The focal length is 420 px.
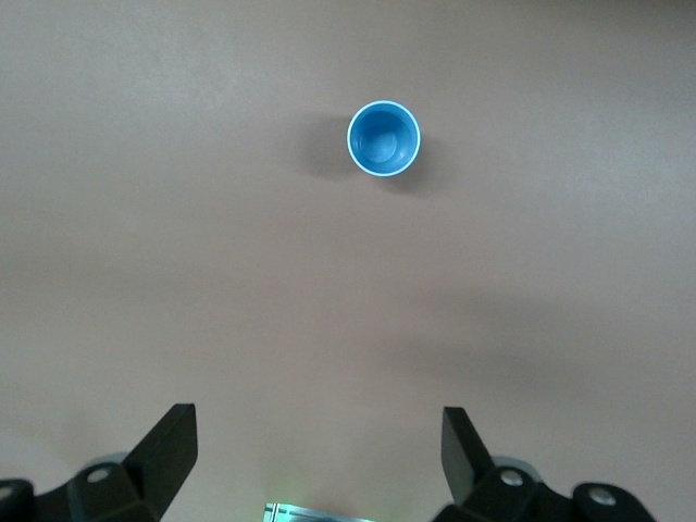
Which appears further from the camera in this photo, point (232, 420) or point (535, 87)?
point (232, 420)

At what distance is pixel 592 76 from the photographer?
531 millimetres

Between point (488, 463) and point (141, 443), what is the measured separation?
0.099m

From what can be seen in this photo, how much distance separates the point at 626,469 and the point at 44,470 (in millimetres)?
917

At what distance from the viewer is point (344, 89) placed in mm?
537

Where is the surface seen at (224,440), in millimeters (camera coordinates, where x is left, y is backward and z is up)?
(195, -646, -275)

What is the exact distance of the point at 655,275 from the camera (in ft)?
1.918

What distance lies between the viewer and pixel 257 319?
603 millimetres

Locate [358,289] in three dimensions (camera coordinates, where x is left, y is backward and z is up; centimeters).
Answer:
(-1.1, -59.4, -3.8)

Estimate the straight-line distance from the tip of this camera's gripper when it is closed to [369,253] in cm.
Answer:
42.7

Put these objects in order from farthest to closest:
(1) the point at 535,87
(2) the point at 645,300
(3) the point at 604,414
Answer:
(3) the point at 604,414
(2) the point at 645,300
(1) the point at 535,87

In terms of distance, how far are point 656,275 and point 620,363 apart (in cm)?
13.7

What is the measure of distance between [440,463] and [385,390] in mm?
153

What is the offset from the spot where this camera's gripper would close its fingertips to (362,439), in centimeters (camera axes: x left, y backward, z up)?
(-2.9, -48.0, -21.2)

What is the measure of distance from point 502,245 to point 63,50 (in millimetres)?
625

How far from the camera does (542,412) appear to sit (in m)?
0.630

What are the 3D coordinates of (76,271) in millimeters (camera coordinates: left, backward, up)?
(387, -589, -12)

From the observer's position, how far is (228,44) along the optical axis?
0.525 m

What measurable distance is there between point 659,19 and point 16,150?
839 millimetres

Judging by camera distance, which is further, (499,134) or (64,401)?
(64,401)

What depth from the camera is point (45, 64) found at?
0.531 meters

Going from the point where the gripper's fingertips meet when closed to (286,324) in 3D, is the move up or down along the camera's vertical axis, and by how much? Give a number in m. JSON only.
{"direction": "down", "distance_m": 0.029}

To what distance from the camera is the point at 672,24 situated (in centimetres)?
51.6

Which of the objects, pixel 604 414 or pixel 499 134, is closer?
pixel 499 134

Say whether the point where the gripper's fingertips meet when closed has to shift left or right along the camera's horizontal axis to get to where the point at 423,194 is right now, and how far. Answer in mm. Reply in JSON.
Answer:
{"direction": "right", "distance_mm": 109}

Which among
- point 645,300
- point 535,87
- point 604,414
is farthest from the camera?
point 604,414

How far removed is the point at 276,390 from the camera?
627 mm
